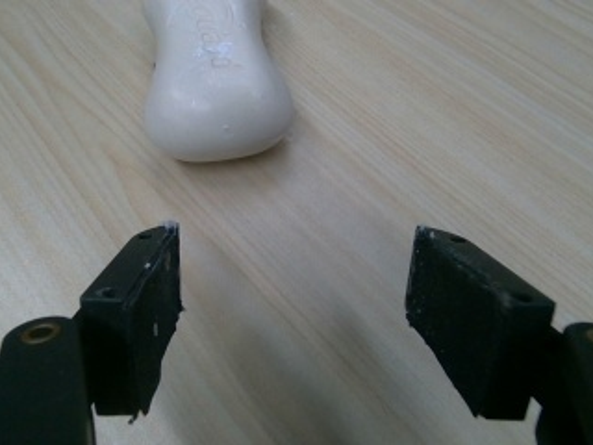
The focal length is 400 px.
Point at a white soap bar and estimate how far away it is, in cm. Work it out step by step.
Position in the image: (219, 114)
Edge pixels: (152, 80), (282, 80)
Span in the image = 282 - 152 = 130 px
Real span ≈ 4.5 cm
Depth = focal length · real span / span in the image = 400 · 4.5 / 130 = 13.8 cm
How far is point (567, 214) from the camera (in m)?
0.147
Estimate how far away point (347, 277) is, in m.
0.137
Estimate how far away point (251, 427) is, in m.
0.120
